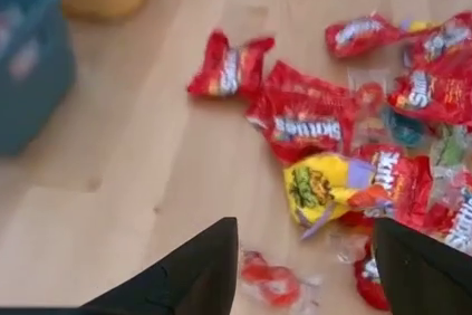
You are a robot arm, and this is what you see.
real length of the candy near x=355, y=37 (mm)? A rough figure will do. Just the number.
71
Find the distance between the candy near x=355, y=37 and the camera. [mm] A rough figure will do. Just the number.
348
